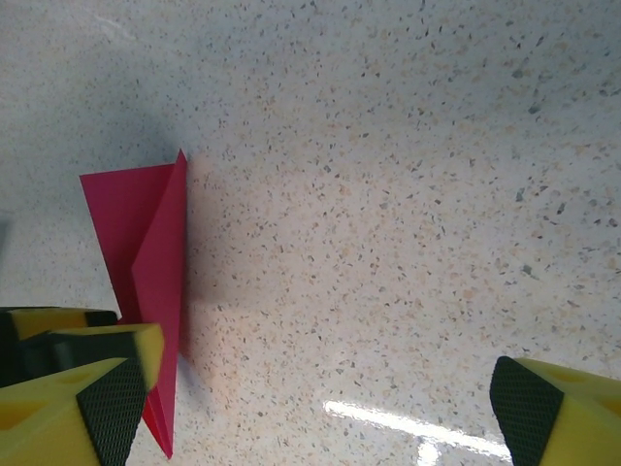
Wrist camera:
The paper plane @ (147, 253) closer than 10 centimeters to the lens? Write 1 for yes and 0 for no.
0
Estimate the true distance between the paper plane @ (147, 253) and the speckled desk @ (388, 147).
15.5 centimeters
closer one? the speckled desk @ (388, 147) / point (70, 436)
Point (70, 436)
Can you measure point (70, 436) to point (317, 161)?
17.6 centimeters
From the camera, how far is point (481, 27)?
17.0 centimeters
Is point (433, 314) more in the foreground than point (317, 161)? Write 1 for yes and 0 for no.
1
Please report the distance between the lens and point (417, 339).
18.8 centimeters
